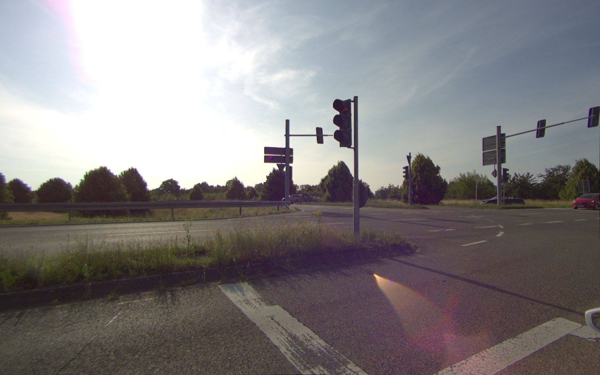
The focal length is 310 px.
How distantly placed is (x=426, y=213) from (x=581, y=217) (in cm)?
795

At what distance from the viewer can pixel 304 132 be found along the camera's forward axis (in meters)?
26.5

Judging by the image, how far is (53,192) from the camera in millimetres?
69040

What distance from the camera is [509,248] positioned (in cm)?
785

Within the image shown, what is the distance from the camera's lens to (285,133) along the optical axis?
25.9m

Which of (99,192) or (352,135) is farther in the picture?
(99,192)

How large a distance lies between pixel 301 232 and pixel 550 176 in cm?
8110

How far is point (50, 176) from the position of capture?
7138cm

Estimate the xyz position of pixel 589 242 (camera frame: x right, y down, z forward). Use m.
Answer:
(8.39, 1.48, 8.98)

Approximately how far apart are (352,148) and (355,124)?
0.58 meters

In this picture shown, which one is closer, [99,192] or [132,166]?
[99,192]

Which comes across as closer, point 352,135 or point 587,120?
point 352,135

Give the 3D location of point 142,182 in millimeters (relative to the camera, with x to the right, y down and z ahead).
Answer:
(-28624, -1317, 55057)

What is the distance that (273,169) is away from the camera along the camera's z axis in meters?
66.5

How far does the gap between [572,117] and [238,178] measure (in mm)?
64790

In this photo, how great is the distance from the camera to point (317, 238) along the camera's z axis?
696 cm

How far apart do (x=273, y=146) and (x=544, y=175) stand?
2697 inches

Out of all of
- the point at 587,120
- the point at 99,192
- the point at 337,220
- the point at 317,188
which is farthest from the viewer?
the point at 317,188

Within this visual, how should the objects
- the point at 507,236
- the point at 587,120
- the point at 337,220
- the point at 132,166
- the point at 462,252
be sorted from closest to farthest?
the point at 462,252, the point at 507,236, the point at 337,220, the point at 587,120, the point at 132,166

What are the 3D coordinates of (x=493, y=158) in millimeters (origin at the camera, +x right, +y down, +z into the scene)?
(18123, -2816, 29132)

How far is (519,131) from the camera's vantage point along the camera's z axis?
26889 mm

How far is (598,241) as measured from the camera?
9206 mm

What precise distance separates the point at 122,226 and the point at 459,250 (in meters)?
10.6
